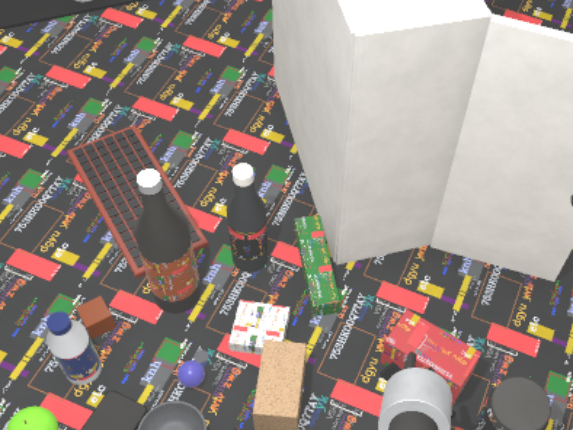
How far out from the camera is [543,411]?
3.313 feet

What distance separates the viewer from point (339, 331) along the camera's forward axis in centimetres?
122.4

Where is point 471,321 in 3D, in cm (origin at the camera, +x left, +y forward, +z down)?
(-30.2, 123.0, 17.4)

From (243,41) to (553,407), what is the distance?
945mm

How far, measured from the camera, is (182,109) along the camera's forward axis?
1.502m

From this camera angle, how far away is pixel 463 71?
978 millimetres

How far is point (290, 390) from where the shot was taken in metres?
1.092

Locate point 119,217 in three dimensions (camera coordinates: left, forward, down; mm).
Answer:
(279, 1337, 4)

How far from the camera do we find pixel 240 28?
163.6cm

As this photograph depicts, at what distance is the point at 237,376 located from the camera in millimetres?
1183

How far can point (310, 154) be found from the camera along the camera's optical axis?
1.315m

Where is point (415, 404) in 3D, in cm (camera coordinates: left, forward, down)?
(-13.9, 81.9, 20.5)

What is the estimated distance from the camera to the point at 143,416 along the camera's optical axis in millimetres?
1142
